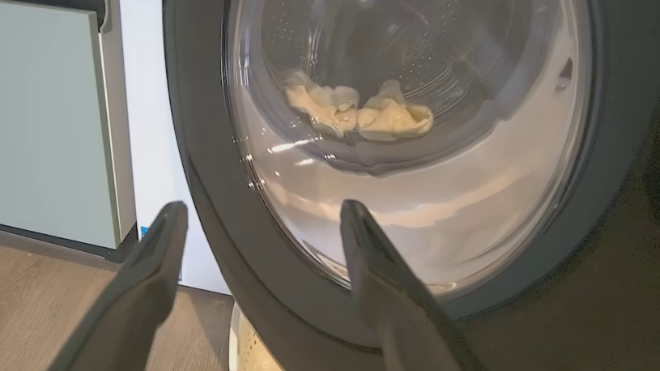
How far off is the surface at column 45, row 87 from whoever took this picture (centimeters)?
44.6 centimeters

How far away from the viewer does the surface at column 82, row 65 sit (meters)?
0.429 meters

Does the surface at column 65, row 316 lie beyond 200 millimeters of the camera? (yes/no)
yes

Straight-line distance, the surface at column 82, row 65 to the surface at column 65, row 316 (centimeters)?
43.2 centimeters

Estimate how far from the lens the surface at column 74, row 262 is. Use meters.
0.693 meters

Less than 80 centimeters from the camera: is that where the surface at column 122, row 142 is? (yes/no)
yes

